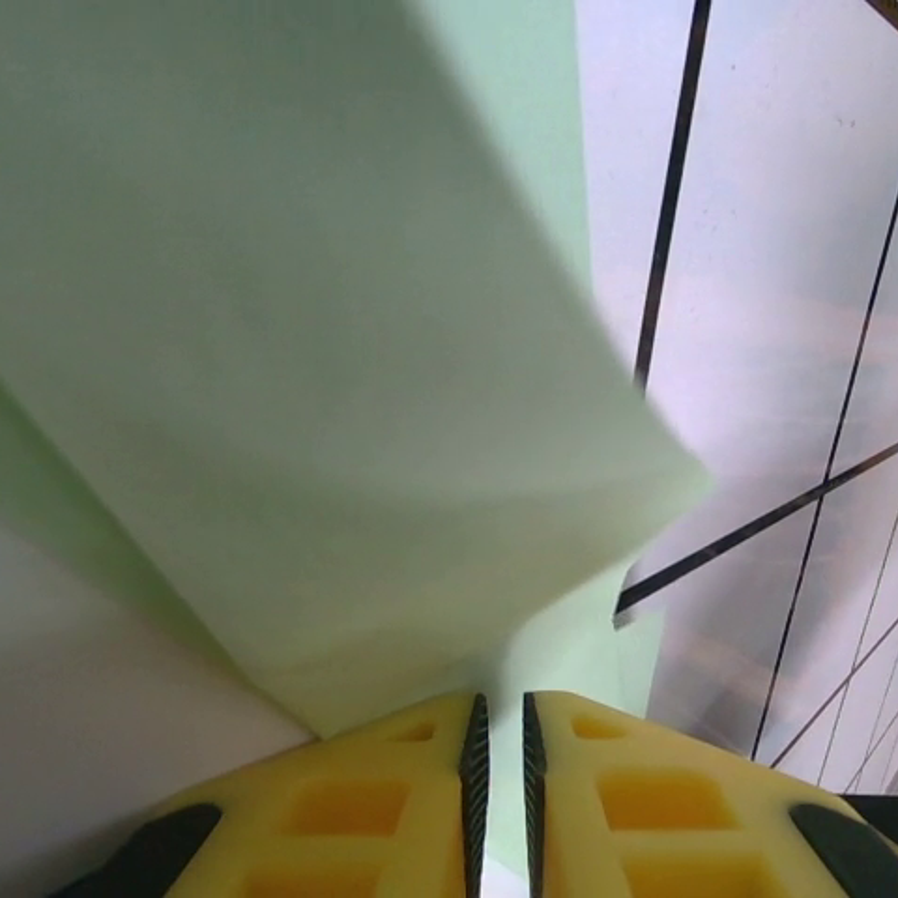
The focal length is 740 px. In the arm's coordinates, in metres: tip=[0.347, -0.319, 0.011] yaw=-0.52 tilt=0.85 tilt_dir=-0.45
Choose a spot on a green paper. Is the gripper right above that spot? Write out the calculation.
Green paper: pixel (274, 337)
Spot straight below the gripper: (473, 703)
Gap right in the picture: about -0.021 m
Gap up in the picture: about 0.053 m
Picture right, in the arm's axes = (cos(yaw), sin(yaw)) = (cos(-0.52), sin(-0.52)) = (0.868, -0.497)
Picture up, in the arm's axes = (-sin(yaw), cos(yaw)) = (0.497, 0.868)
Move = gap right * picture right + gap up * picture up = -0.021 * (0.868, -0.497) + 0.053 * (0.497, 0.868) = (0.008, 0.056) m
Goal = tip + move = (0.347, -0.319) + (0.008, 0.056) = (0.355, -0.263) m
Distance to move = sqrt(0.008^2 + 0.056^2) = 0.057 m
Lined up (within 0.02 m)? 0.057 >= 0.02, so no
